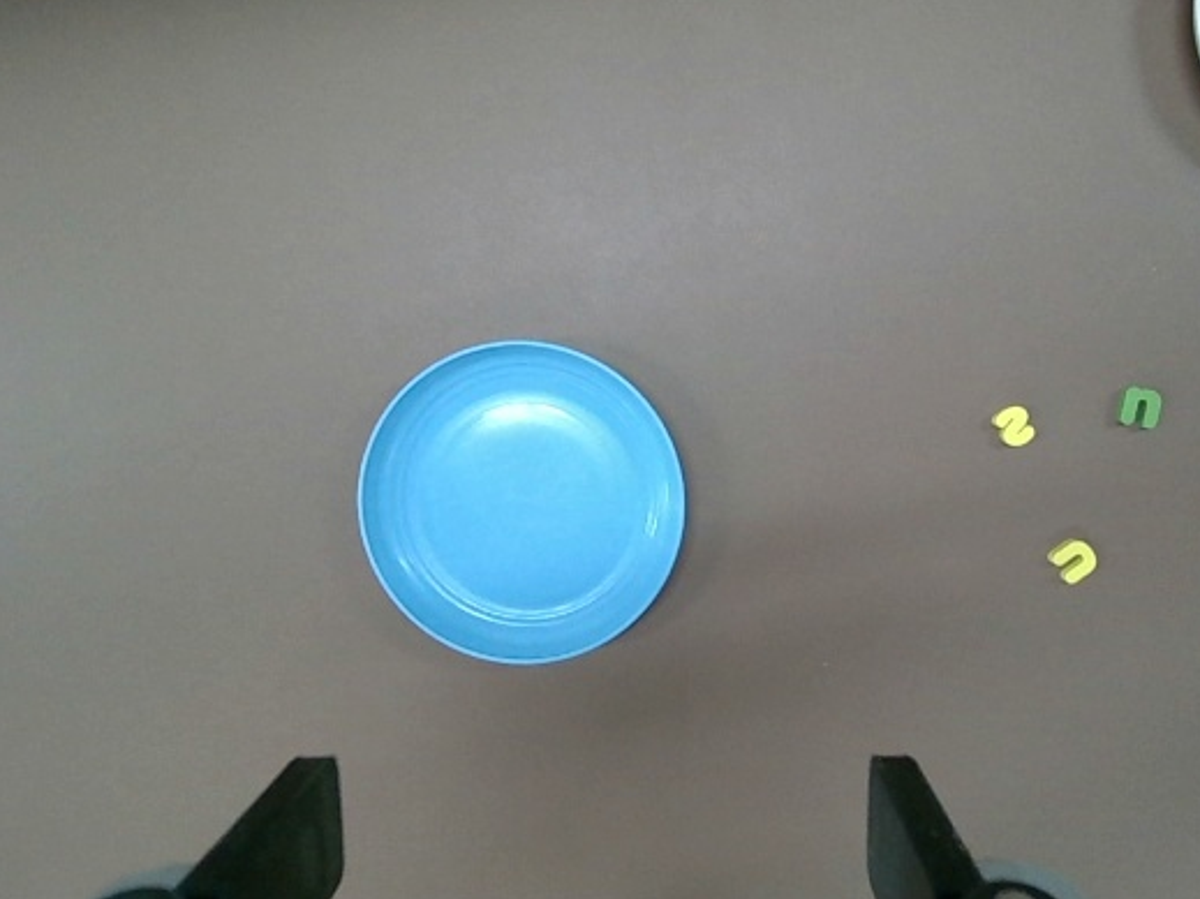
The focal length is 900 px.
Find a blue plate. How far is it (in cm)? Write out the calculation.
Location: (521, 502)
Edge pixels: (359, 503), (687, 503)
Apparent size = 687 − 359 = 328 px
True size ≈ 20.1 cm
Depth = focal length × true size / apparent size = 900 × 20.1 / 328 = 55.2 cm
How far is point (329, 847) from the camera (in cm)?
14.6
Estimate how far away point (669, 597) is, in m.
0.572
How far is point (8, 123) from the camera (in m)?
0.551
